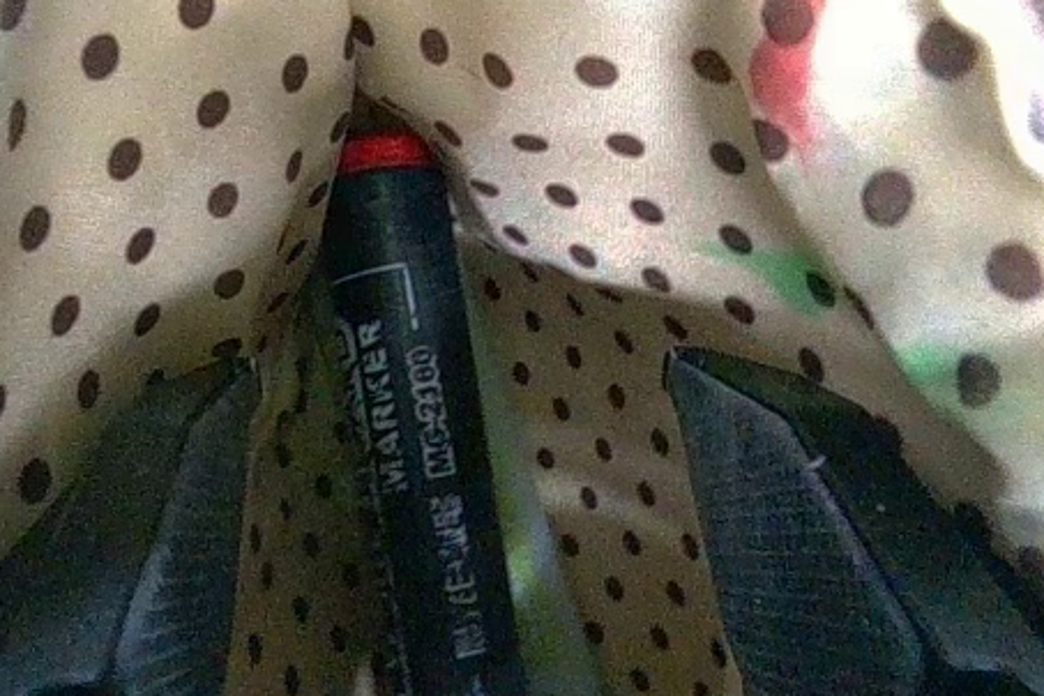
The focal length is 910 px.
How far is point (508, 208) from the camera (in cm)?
12.2
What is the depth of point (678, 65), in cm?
8.1
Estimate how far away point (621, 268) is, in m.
0.11
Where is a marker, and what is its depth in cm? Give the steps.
Location: (457, 676)
Edges: (369, 508), (492, 488)
Apparent size = √((492 − 369)² + (508 − 488)²) = 125 px
Actual size ≈ 1.8 cm
Depth = focal length × actual size / apparent size = 910 × 1.8 / 125 = 13.1 cm
